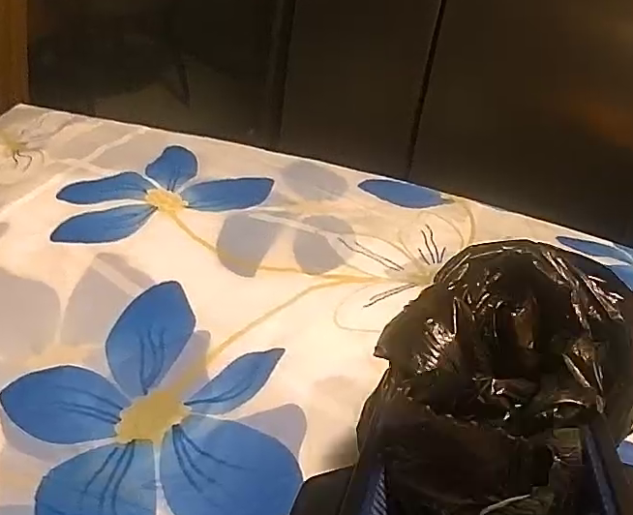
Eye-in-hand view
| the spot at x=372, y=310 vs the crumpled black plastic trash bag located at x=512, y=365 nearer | The crumpled black plastic trash bag located at x=512, y=365. |
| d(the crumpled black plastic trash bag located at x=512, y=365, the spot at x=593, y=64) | 644 millimeters. |
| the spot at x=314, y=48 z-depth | 1001 millimeters. |
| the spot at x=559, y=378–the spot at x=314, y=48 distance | 977 millimeters. |
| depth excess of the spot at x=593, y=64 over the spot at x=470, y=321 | 513 millimeters. |
